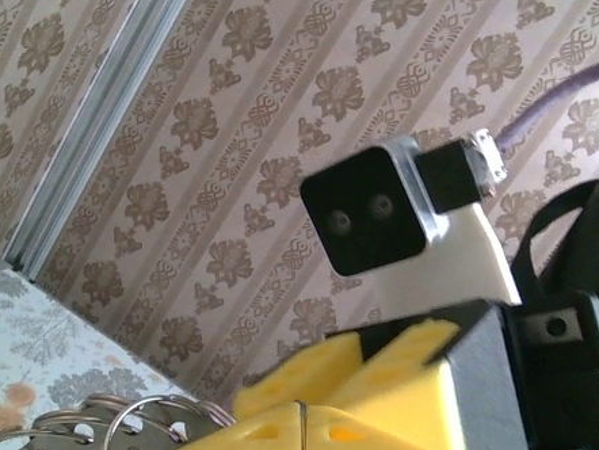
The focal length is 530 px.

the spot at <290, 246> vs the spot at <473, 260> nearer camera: the spot at <473, 260>
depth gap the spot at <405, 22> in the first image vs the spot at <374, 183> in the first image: 47.5 cm
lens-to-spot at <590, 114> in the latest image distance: 64.3 cm
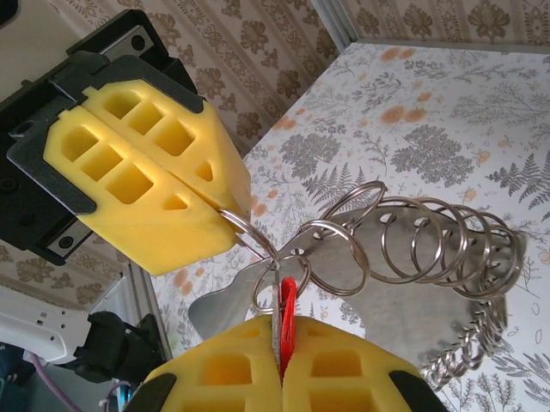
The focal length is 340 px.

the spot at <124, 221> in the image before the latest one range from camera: 74.7 cm
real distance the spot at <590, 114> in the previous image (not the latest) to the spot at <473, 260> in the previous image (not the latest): 56.2 cm
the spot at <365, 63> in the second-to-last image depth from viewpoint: 67.1 cm
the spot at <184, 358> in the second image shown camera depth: 6.9 cm
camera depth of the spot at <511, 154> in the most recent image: 40.1 cm
